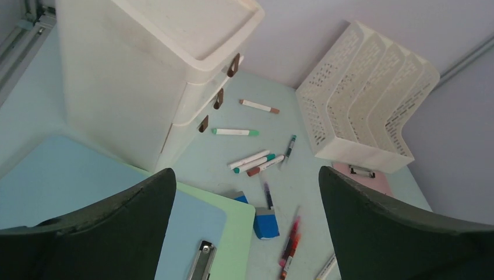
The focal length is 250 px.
Depth reading at the blue clipboard @ 64,177?
=> around 0.361 meters
How far is the fingertip position from the green clipboard @ 229,268?
=> around 0.314 meters
Sideways distance, fingertips to the blue clipboard @ 64,177?
=> left: 0.266 meters
